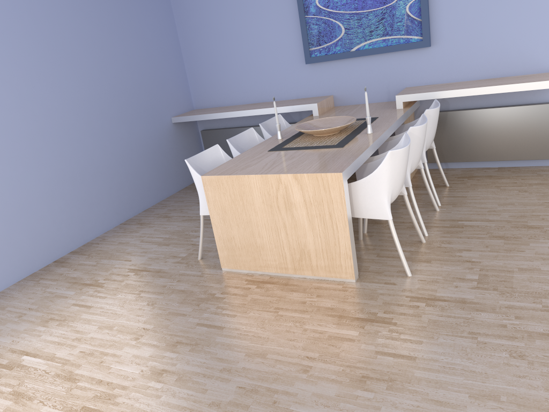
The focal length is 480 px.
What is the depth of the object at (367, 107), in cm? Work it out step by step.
Endpoints: (365, 86), (370, 133)
Actual size: about 34.9 cm
Size in the image = sqrt((370 - 365)^2 + (133 - 86)^2) = 47 px
Depth = focal length * actual size / size in the image = 480 * 34.9 / 47 = 356.4 cm
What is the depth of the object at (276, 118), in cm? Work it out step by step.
Endpoints: (274, 98), (279, 139)
Actual size: about 33.8 cm
Size in the image = sqrt((279 - 274)^2 + (139 - 98)^2) = 41 px
Depth = focal length * actual size / size in the image = 480 * 33.8 / 41 = 395.7 cm
